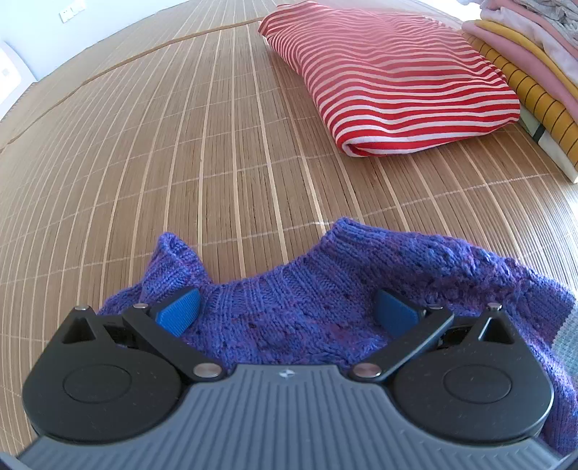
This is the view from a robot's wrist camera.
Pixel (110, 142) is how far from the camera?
About 248 millimeters from the camera.
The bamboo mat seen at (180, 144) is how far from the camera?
About 225 millimeters from the camera.
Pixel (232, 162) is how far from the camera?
About 205 millimeters from the camera.
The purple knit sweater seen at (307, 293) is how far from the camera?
About 136 millimeters from the camera.
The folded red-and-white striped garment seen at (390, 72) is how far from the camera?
About 194 millimeters from the camera.
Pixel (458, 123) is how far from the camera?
About 181 millimeters from the camera.
